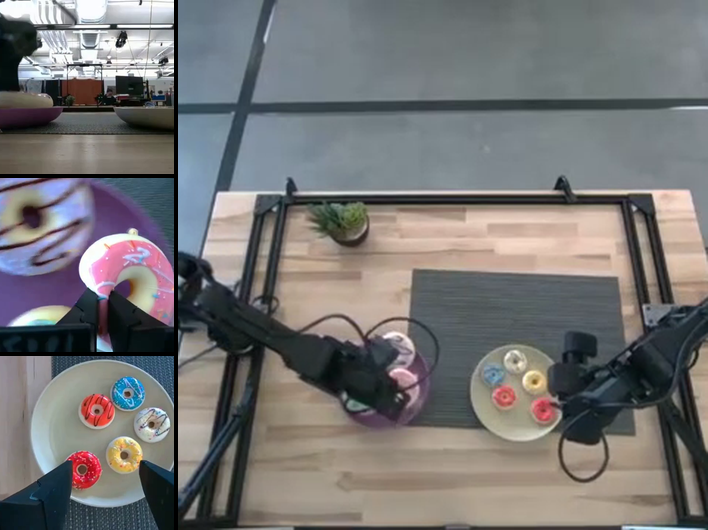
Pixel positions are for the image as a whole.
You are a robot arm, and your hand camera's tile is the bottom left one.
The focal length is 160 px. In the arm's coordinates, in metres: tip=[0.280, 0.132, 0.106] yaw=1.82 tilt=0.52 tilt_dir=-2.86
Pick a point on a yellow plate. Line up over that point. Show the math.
Yellow plate: at (51, 433)
Going straight down, the gripper lands at: (103, 469)
Error right in the image ≈ -0.071 m
Error up in the image ≈ 0.050 m
Image right, in the arm's axes = (cos(yaw), sin(yaw)) = (cos(1.82), sin(1.82)) = (-0.247, 0.969)
Image up, in the arm's axes = (-sin(yaw), cos(yaw)) = (-0.969, -0.247)
Move = error right · image right + error up · image up = -0.071 · (-0.247, 0.969) + 0.050 · (-0.969, -0.247) = (-0.031, -0.081) m
Target = tip + move = (0.280, 0.132) + (-0.031, -0.081) = (0.249, 0.051) m
Distance to move = √((-0.031)² + (-0.081)²) = 0.087 m
Lined up before the move (within 0.02 m)? 0.087 ≥ 0.02, so no
